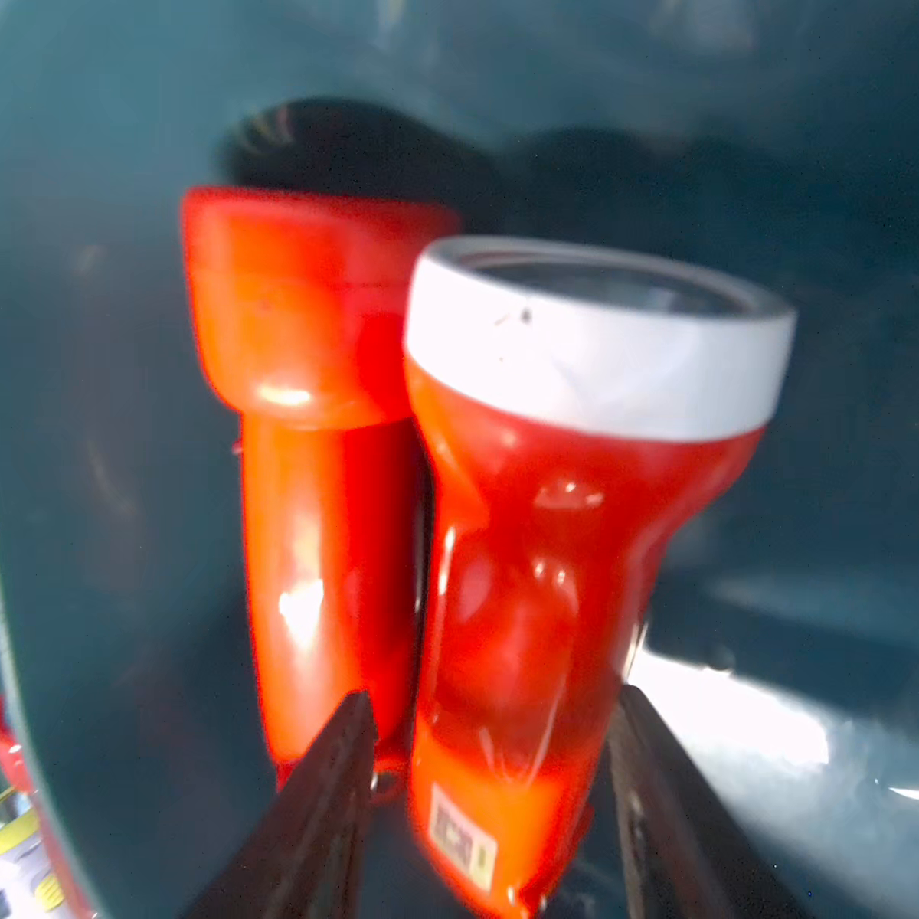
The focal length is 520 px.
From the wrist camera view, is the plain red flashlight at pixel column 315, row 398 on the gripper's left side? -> Yes
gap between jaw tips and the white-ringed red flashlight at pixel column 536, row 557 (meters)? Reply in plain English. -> Straight-line range from the fingertips to the white-ringed red flashlight at pixel column 536, row 557: 0.046 m.
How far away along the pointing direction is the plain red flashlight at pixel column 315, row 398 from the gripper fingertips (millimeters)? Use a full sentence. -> Looking down the gripper's axis, the fingertips are behind the plain red flashlight at pixel column 315, row 398 by 7 mm.
